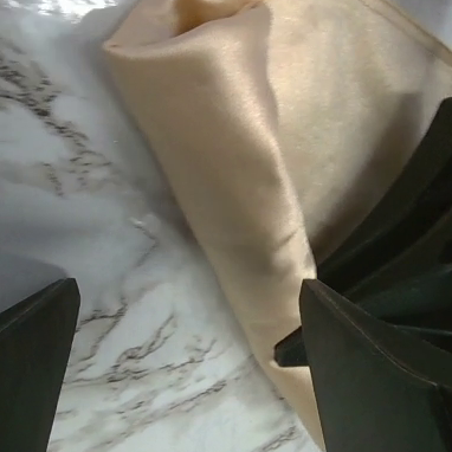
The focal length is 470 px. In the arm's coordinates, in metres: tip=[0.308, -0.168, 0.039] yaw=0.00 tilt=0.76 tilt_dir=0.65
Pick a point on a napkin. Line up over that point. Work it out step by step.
Napkin: pixel (298, 108)
Going straight down, the gripper lands at: (147, 259)
Gap right in the image ≈ 0.070 m
Gap up in the image ≈ 0.046 m
Image right, in the arm's axes = (cos(yaw), sin(yaw)) = (cos(0.00), sin(0.00)) = (1.000, 0.000)
Image up, in the arm's axes = (-sin(yaw), cos(yaw)) = (0.000, 1.000)
Move = gap right × image right + gap up × image up = 0.070 × (1.000, 0.000) + 0.046 × (0.000, 1.000) = (0.070, 0.046) m
Goal = tip + move = (0.308, -0.168) + (0.070, 0.046) = (0.378, -0.122) m
Distance to move = √(0.070² + 0.046²) = 0.084 m
Lined up before the move (within 0.02 m)? 0.084 ≥ 0.02, so no
